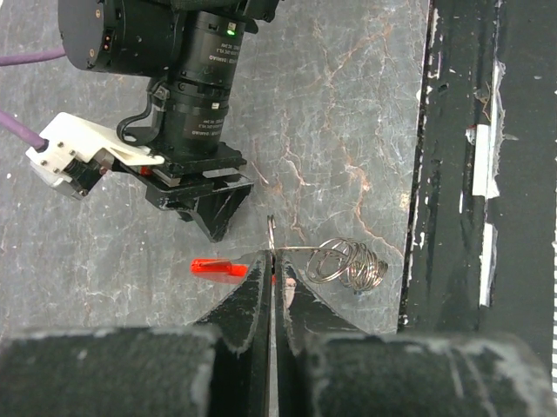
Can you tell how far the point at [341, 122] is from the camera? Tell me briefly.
The depth is 15.7 inches.
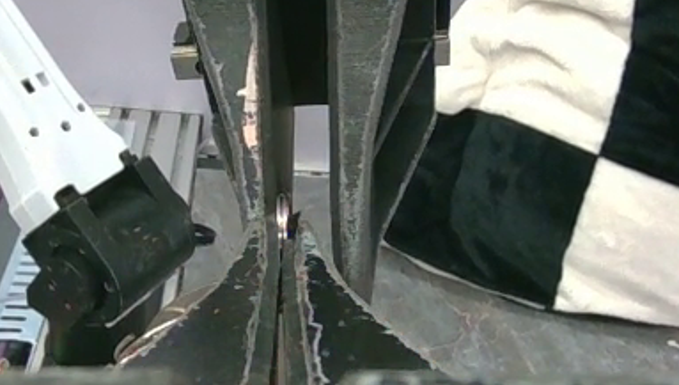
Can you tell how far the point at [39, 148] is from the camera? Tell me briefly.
The depth is 15.8 inches.
